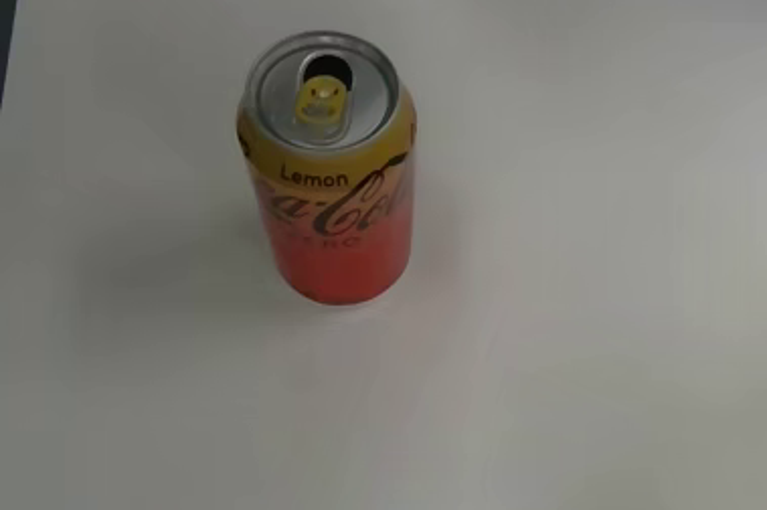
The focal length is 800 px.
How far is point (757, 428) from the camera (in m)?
0.373
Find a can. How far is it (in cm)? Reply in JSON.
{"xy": [330, 171], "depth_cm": 27.4}
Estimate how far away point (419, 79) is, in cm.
43.4
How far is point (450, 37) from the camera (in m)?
0.450
